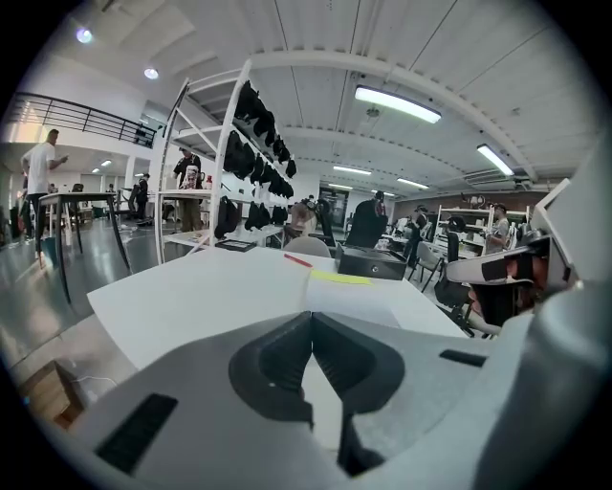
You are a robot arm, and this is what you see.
From the viewpoint of this photo, point (x=199, y=296) is 24 cm away.
Looking through the camera, point (x=401, y=193) is about 435 cm away.
The distance of point (x=210, y=144) from point (x=199, y=296) is about 88 cm.
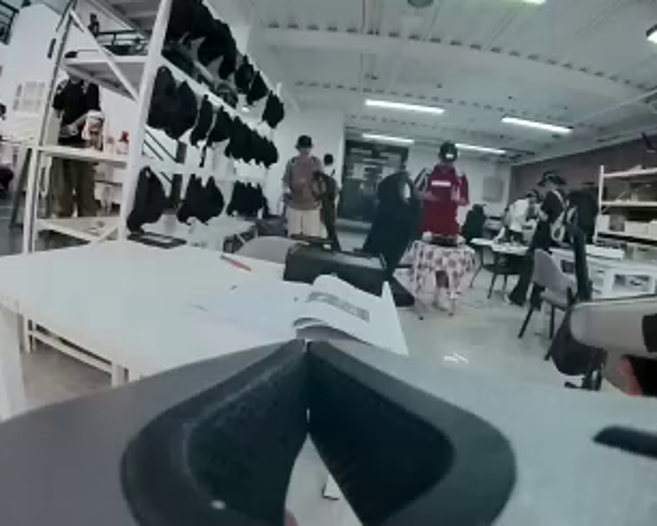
From the viewpoint of this photo, point (x=301, y=327) is 49 cm away.
Looking through the camera, point (x=514, y=144) is about 420 cm away.
The distance of point (x=247, y=162) from point (x=301, y=327) is about 208 cm.
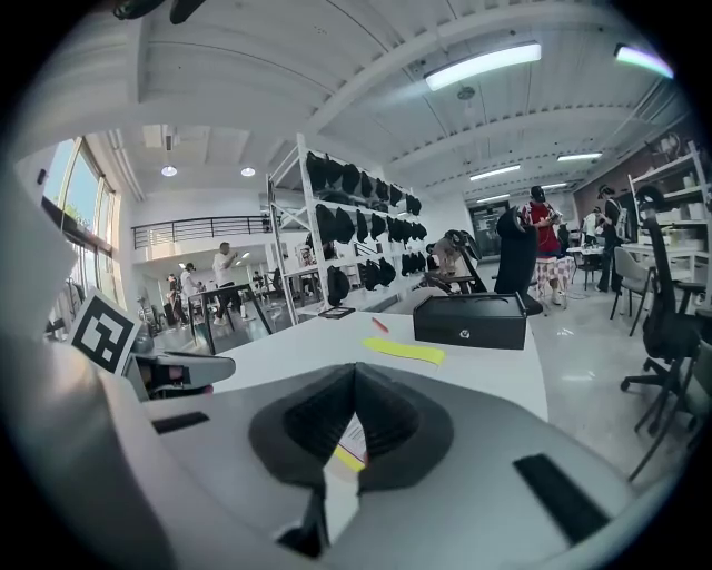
From the viewpoint of this photo, point (x=371, y=145) is 233 cm away.
Looking through the camera, point (x=429, y=345) is about 34 cm away.
The distance of point (x=275, y=227) from point (x=277, y=360) is about 128 cm.
